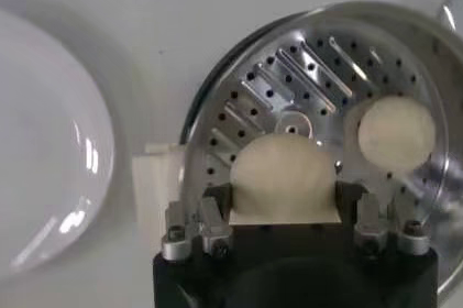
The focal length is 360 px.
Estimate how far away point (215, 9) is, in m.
0.46
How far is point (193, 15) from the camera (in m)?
0.46
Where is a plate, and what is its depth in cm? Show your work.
Position in the image: (17, 134)
Opposite edges: (17, 18), (17, 273)
Size in pixels = 273 - 18 = 255 px
Actual size ≈ 30.4 cm
Depth = focal length × actual size / size in pixels = 360 × 30.4 / 255 = 42.9 cm
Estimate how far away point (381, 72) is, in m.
0.37
